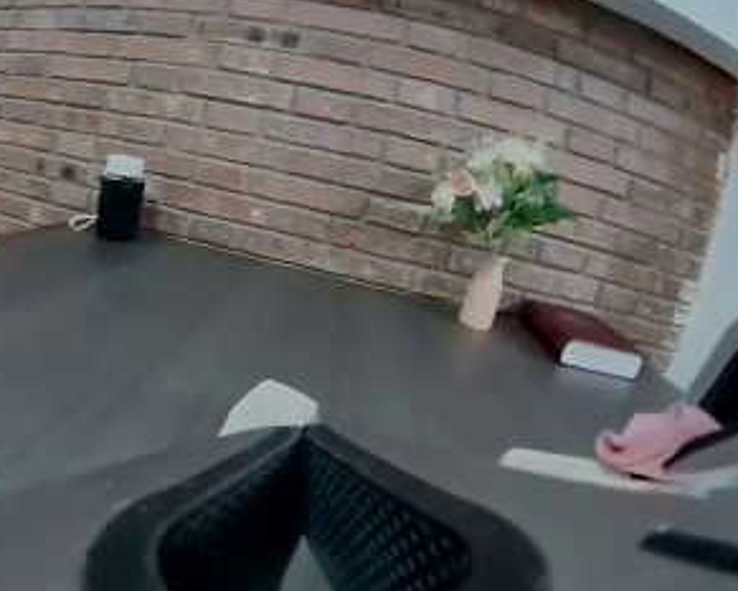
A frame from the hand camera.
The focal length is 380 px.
How far away does the phone at (584, 462) sit from the point where this was shot? No need to be exact.
Answer:
Approximately 23 centimetres.
Farther one, the point at (483, 84) or the point at (148, 331)?
Answer:
The point at (483, 84) is deeper.
Give me the range from the camera to the point at (465, 227). No need to be exact.
Answer:
I'd say 60 centimetres.
How far away does the point at (386, 143) sit from the point where this was shot? No need to be exact.
Answer:
Somewhere near 70 centimetres.
Depth of the point at (356, 320) from the viewer? No need to be exact.
Answer:
About 57 centimetres.
Depth of the point at (414, 399) from the viewer? No need to be exact.
Answer:
I'd say 40 centimetres.
How far is the point at (465, 227) away from the phone at (584, 462)? No need to be exact.
Answer:
Straight line: 43 centimetres.
